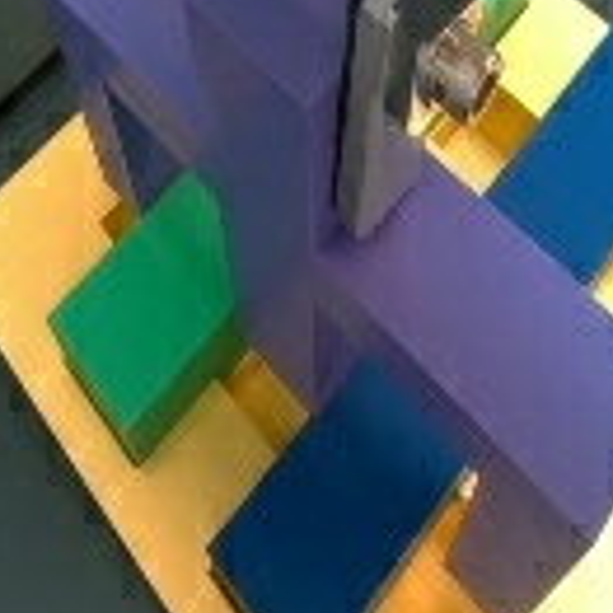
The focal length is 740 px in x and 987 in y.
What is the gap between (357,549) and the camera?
19.0 centimetres

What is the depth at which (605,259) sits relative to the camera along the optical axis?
22.5 centimetres

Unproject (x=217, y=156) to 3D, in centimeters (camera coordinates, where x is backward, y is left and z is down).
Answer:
(-15.7, 1.9, -2.4)

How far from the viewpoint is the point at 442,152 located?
0.30m

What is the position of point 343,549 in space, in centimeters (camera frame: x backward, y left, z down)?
(-19.0, -0.9, 4.7)

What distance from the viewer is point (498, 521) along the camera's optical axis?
6.02 inches

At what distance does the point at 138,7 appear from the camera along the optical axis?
0.569ft

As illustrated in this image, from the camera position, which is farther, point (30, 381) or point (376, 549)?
point (30, 381)

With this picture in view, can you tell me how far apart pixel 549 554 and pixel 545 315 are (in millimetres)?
34

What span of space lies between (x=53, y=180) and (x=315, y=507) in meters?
0.14

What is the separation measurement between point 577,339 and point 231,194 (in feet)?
0.24

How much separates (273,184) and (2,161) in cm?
23.4

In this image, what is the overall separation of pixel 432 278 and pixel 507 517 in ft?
0.12

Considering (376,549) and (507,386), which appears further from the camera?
(376,549)

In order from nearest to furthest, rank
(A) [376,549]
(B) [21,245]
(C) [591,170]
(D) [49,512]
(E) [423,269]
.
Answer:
(E) [423,269], (A) [376,549], (C) [591,170], (B) [21,245], (D) [49,512]

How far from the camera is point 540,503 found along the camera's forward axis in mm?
133

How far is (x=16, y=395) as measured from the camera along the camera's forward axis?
292mm

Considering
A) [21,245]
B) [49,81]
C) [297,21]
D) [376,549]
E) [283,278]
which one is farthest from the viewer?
[49,81]

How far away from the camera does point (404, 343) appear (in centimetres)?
14.1

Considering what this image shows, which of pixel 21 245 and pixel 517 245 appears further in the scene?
pixel 21 245

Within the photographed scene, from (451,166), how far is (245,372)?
10.4 centimetres

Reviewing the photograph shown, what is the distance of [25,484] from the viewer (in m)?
0.28

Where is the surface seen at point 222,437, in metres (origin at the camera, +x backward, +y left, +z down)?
(-0.231, 0.027, 0.031)
